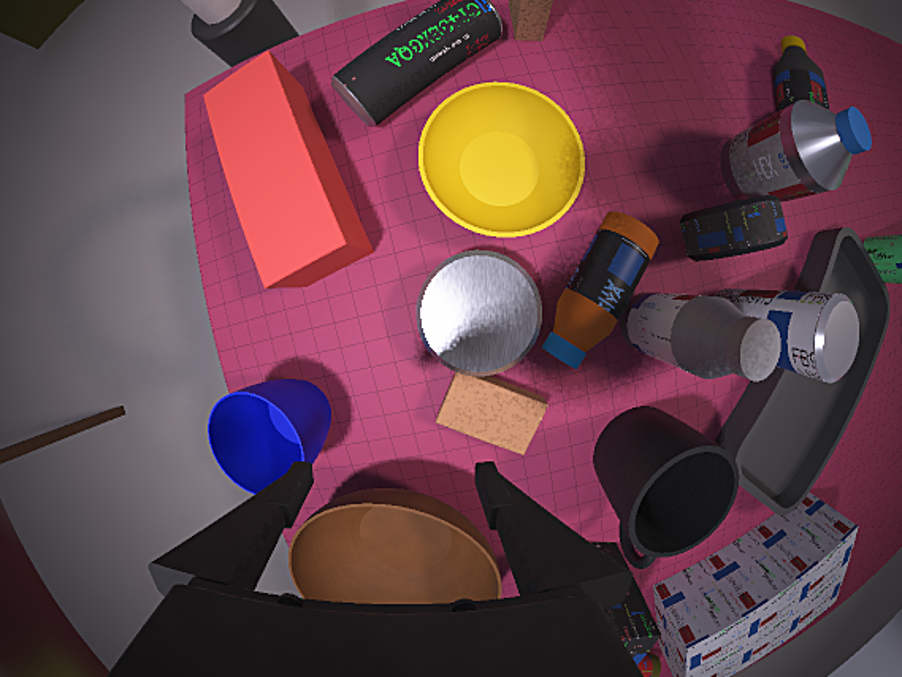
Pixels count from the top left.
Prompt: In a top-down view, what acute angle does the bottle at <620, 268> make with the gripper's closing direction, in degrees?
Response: 59

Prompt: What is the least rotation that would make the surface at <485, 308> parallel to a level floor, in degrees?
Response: 0

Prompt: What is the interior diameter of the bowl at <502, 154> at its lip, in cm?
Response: 10.9

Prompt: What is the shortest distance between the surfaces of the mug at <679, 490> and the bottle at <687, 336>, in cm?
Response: 4.3

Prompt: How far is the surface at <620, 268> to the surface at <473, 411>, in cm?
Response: 14.2

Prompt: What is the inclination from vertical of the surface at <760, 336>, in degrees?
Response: 90

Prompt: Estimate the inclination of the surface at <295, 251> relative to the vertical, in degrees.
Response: 90

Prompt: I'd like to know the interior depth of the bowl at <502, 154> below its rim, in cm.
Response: 3.2

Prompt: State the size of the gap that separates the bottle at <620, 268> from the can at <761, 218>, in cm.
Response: 2.4

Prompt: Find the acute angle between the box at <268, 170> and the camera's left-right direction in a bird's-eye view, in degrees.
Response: 66

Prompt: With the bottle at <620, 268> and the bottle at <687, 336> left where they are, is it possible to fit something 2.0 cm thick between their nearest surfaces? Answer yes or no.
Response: no

